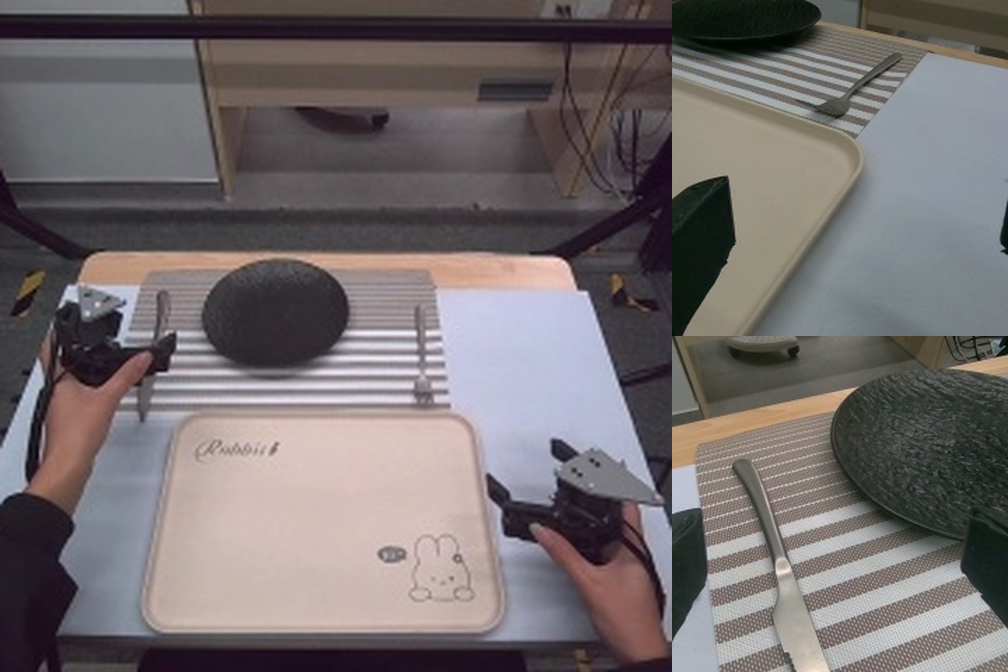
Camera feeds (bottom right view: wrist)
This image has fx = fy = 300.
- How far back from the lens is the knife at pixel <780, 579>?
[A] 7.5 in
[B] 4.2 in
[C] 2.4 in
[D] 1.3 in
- [A] 7.5 in
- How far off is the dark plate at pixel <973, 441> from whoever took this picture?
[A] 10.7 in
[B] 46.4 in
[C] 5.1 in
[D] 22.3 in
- [A] 10.7 in
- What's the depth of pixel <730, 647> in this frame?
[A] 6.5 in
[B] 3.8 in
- [A] 6.5 in
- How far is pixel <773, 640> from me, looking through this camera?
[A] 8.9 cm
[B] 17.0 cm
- [B] 17.0 cm
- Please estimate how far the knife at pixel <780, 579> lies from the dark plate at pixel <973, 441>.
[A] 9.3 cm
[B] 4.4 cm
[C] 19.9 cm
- [C] 19.9 cm
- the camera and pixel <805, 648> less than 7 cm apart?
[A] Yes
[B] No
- [B] No
